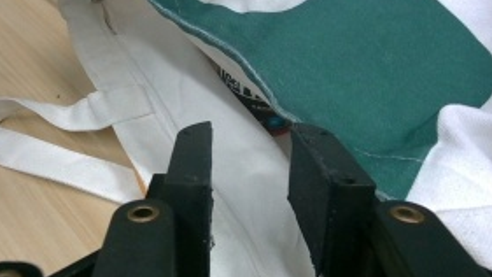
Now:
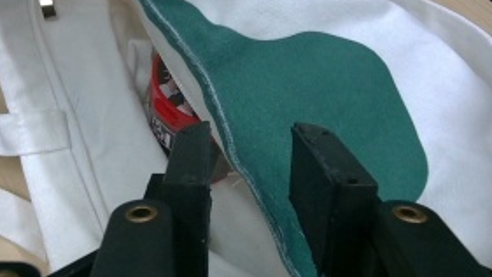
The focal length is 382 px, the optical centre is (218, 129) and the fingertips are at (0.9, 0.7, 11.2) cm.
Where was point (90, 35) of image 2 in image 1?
[156, 30]
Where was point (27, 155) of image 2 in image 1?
[117, 123]
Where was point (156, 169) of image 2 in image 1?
[236, 116]
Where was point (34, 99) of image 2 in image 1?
[115, 80]
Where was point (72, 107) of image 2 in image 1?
[149, 82]
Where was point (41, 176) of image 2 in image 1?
[132, 137]
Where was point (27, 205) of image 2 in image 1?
[123, 169]
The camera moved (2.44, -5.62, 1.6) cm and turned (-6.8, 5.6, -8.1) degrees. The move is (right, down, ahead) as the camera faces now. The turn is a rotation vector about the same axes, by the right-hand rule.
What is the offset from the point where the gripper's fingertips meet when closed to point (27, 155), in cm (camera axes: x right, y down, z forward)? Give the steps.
Same point in image 1: (117, 123)
Lens distortion: small
Without the rotation = (117, 123) rotated by (6.8, -5.6, 8.1) degrees = (80, 59)
Disparity in y = 59 - 155 = -96 px
Pixels from centre = 59 - 129 = -70 px
Depth = (focal length · move down - pixels from centre · move ahead) / disparity = (382 · (-5.62) - (-70) · 1.6) / (-96) = (-2146.84 - (-112)) / (-96) = -2034.84 / (-96) = 21.2 cm
Right of the camera = (x - centre x) · depth / focal length = (27 - 218) · 21.2 / 382 = -10.6 cm
Down from the camera = (y - centre y) · depth / focal length = (155 - 129) · 21.2 / 382 = 1.4 cm
Offset = (right, down, depth) - fingertips = (-10.6, 1.4, 21.2) - (0.9, 0.7, 11.2) = (-11.5, 0.7, 10.0) cm
Between the fingers? no
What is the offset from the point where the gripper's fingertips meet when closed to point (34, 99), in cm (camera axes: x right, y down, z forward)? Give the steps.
Same point in image 1: (115, 80)
Lens distortion: small
Without the rotation = (115, 80) rotated by (6.8, -5.6, 8.1) degrees = (82, 13)
Disparity in y = 13 - 99 = -86 px
Pixels from centre = 13 - 129 = -116 px
Depth = (focal length · move down - pixels from centre · move ahead) / disparity = (382 · (-5.62) - (-116) · 1.6) / (-86) = (-2146.84 - (-185.6)) / (-86) = -1961.24 / (-86) = 22.8 cm
Right of the camera = (x - centre x) · depth / focal length = (34 - 218) · 22.8 / 382 = -11.0 cm
Down from the camera = (y - centre y) · depth / focal length = (99 - 129) · 22.8 / 382 = -1.8 cm
Offset = (right, down, depth) - fingertips = (-11.0, -1.8, 22.8) - (0.9, 0.7, 11.2) = (-11.9, -2.5, 11.6) cm
Between the fingers? no
